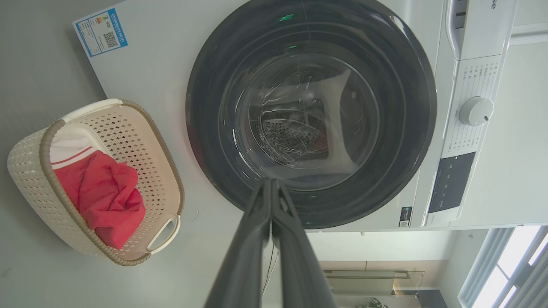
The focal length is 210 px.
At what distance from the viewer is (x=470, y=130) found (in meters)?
0.339

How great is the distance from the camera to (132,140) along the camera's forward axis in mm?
365

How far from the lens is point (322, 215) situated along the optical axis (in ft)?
1.423

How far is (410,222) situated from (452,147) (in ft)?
0.580

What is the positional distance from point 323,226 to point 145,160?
1.211 ft

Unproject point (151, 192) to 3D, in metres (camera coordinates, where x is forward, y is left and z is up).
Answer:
(0.417, 0.243, -0.083)

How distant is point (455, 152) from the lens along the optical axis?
0.358m

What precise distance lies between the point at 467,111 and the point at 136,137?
0.546 metres

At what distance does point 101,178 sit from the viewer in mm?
324

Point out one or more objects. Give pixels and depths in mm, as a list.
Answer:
- white dial (476, 111): 315 mm

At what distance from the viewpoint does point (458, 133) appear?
13.46 inches

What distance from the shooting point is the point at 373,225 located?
0.442m

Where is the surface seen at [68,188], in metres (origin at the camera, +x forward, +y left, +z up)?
(0.291, 0.295, -0.053)

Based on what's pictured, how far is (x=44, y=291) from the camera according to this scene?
341 millimetres
